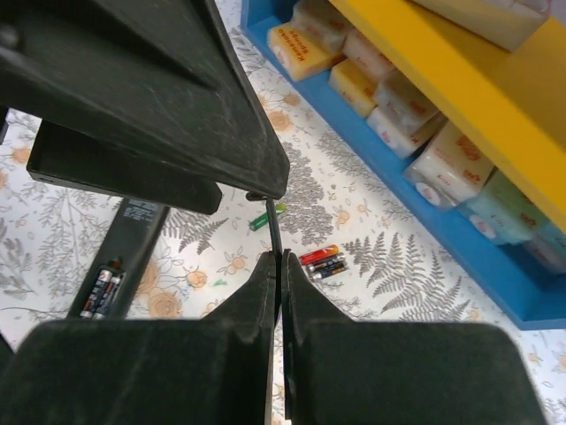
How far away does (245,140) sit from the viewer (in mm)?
101

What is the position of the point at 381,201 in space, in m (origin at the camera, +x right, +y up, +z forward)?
(0.117, 0.018, 0.413)

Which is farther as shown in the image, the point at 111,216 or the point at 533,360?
the point at 533,360

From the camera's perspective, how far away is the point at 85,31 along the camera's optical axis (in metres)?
0.08

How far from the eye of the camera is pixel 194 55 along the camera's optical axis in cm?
9.1

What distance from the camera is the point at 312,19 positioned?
405mm

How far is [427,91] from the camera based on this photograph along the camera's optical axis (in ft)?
0.99

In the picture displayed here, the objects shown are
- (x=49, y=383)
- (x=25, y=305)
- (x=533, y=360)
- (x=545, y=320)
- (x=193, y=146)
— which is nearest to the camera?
(x=49, y=383)

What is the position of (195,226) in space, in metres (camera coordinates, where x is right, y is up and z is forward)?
(-0.091, -0.010, 0.361)

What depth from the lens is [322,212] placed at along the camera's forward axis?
0.39 meters

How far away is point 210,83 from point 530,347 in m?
0.45

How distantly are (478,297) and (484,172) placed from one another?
0.14m

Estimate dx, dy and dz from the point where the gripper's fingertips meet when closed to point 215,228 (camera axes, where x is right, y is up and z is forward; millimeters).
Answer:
(-70, 6, 215)

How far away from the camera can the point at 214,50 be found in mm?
97

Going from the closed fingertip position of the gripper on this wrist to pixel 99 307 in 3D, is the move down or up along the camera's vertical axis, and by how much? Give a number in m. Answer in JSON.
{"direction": "down", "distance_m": 0.060}

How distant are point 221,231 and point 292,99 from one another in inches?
7.72

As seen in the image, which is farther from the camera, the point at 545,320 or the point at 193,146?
the point at 545,320

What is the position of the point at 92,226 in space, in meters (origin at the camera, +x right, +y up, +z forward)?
(-0.189, -0.010, 0.342)

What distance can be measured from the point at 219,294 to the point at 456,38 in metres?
0.33

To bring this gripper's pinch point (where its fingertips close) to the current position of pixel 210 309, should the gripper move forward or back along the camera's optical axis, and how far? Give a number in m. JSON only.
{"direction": "forward", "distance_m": 0.186}

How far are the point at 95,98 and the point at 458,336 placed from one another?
0.08 metres

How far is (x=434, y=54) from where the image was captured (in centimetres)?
31.0

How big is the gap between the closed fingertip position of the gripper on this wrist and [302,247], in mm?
227

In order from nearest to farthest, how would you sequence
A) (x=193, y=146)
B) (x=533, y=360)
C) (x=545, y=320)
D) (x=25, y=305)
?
(x=193, y=146), (x=25, y=305), (x=545, y=320), (x=533, y=360)

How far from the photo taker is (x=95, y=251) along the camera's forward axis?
0.33 meters

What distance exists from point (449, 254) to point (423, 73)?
21.3 cm

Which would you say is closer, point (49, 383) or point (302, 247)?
point (49, 383)
